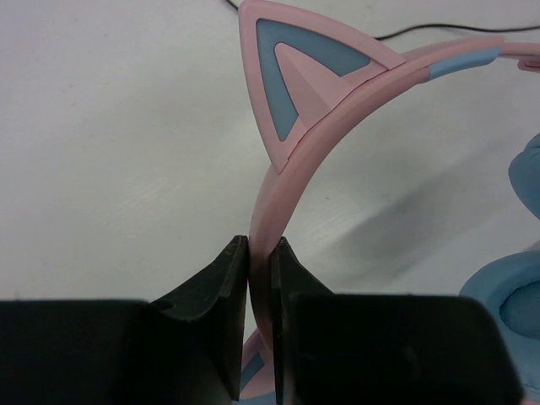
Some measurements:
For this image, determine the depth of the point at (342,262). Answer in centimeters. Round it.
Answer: I'd estimate 31 centimeters.
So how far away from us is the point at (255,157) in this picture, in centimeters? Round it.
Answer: About 30 centimeters.
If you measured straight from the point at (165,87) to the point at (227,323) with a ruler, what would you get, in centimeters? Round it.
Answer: It comes to 26 centimeters.
